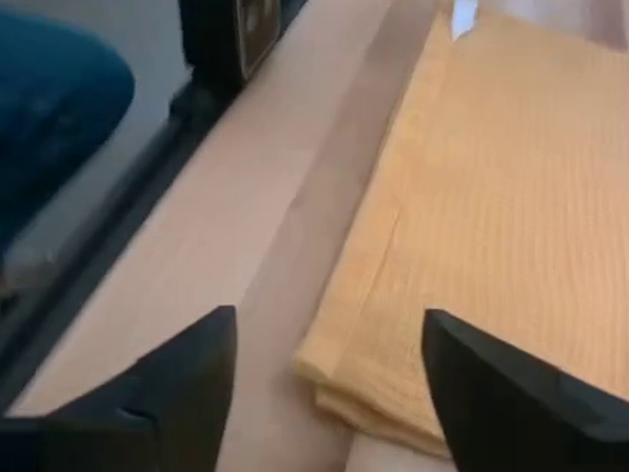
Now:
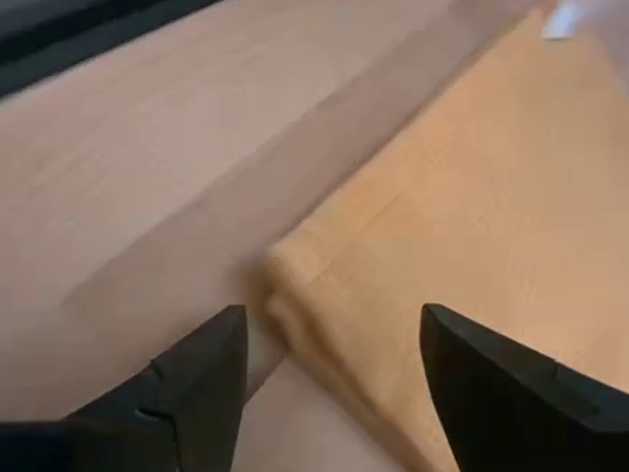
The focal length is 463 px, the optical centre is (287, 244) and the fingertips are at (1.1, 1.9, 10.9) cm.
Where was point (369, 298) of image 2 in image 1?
[395, 356]
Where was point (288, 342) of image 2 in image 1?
[348, 423]
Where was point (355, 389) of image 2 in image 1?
[420, 436]
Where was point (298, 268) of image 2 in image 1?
[327, 355]
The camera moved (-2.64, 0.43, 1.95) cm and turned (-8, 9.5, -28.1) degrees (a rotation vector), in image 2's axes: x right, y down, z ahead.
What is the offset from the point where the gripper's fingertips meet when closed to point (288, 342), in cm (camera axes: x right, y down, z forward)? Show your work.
In image 1: (348, 423)
Lens distortion: small
Without the rotation = (348, 423) rotated by (8, -9.5, 28.1) degrees = (200, 344)
Parallax in x = 200 − 288 = -88 px
Pixels from centre = 200 − 287 = -87 px
Depth = (focal length × move right − pixels from centre × move ahead) ÷ parallax = (463 × (-2.64) − (-87) × 1.95) ÷ (-88) = (-1222.32 − (-169.65)) ÷ (-88) = -1052.67 ÷ (-88) = 12.0 cm
Right of the camera = (x − centre x) × depth ÷ focal length = (288 − 287) × 12.0 ÷ 463 = 0.0 cm
Down from the camera = (y − centre y) × depth ÷ focal length = (342 − 244) × 12.0 ÷ 463 = 2.5 cm
Offset = (right, down, depth) − fingertips = (0.0, 2.5, 12.0) − (1.1, 1.9, 10.9) = (-1.1, 0.6, 1.1) cm
Between the fingers? maybe
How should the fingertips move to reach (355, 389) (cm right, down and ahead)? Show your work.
In image 1: (420, 436)
Lens distortion: small
Without the rotation = (420, 436) rotated by (8, -9.5, 28.1) degrees = (255, 383)
Parallax in x = 255 − 355 = -100 px
Pixels from centre = 255 − 287 = -32 px
Depth = (focal length × move right − pixels from centre × move ahead) ÷ parallax = (463 × (-2.64) − (-32) × 1.95) ÷ (-100) = (-1222.32 − (-62.4)) ÷ (-100) = -1159.92 ÷ (-100) = 11.6 cm
Right of the camera = (x − centre x) × depth ÷ focal length = (355 − 287) × 11.6 ÷ 463 = 1.7 cm
Down from the camera = (y − centre y) × depth ÷ focal length = (389 − 244) × 11.6 ÷ 463 = 3.6 cm
Offset = (right, down, depth) − fingertips = (1.7, 3.6, 11.6) − (1.1, 1.9, 10.9) = (0.6, 1.7, 0.7) cm
Between the fingers? no
